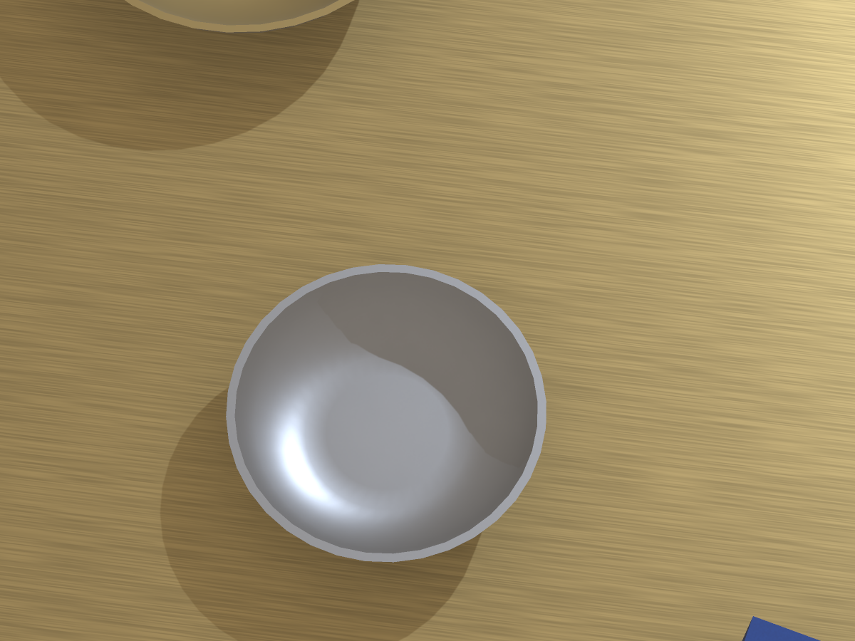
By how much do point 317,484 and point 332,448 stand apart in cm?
1.5

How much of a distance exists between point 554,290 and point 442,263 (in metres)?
0.042

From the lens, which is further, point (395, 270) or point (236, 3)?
point (236, 3)

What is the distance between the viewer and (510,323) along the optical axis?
0.823 meters

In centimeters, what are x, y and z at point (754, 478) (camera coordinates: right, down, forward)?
(11.5, 5.6, 82.7)

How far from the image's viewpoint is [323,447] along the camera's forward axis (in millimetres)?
827

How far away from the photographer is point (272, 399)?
827 mm

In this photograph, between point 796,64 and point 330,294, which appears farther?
point 796,64

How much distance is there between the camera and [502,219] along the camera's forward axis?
86.7 centimetres

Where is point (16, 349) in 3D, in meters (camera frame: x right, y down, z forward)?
(-0.148, 0.010, 0.846)

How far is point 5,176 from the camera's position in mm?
874

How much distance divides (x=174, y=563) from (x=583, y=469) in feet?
0.480

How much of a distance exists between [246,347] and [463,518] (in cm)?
9.6

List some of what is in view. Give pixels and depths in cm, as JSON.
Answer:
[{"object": "bowl", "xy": [386, 413], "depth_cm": 83.2}]

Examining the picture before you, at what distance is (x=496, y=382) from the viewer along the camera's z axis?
82.9cm

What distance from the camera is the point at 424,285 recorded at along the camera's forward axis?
32.79 inches

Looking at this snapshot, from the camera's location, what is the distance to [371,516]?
81.5 centimetres
